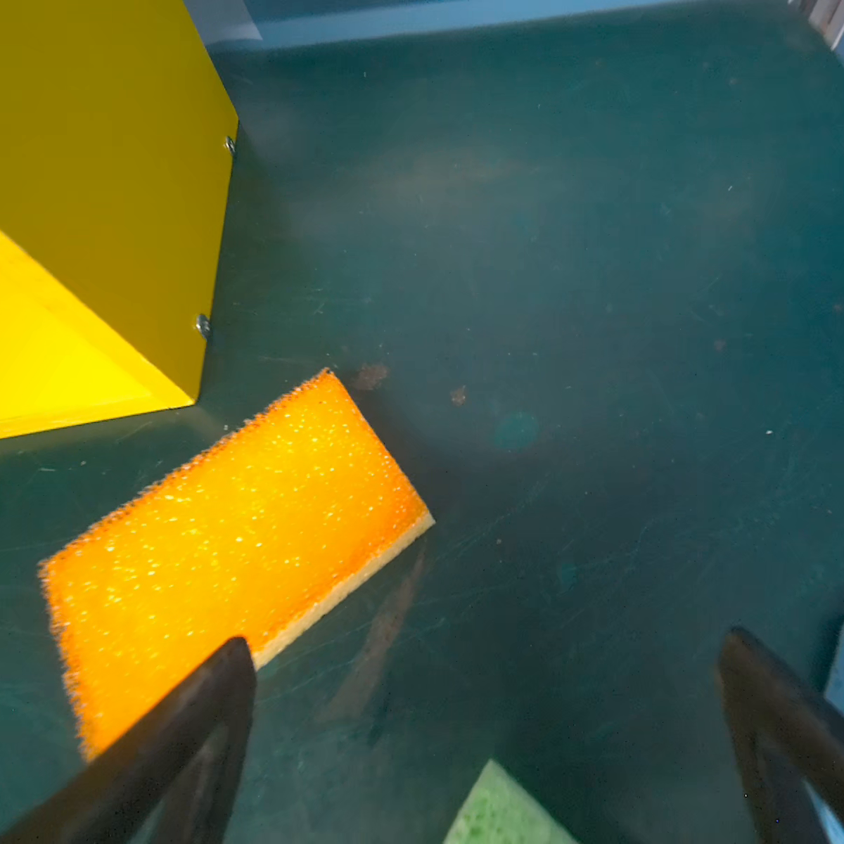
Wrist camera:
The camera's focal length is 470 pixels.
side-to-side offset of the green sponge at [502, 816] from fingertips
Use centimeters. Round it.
Right 1 centimeter.
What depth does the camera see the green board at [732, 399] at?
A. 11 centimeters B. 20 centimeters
B. 20 centimeters
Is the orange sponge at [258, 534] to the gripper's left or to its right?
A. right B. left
B. left
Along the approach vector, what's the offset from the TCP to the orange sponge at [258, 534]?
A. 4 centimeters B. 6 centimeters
B. 6 centimeters
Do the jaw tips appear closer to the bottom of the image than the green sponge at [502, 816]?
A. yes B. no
B. no
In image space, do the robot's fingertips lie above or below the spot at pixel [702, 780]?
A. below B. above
B. above
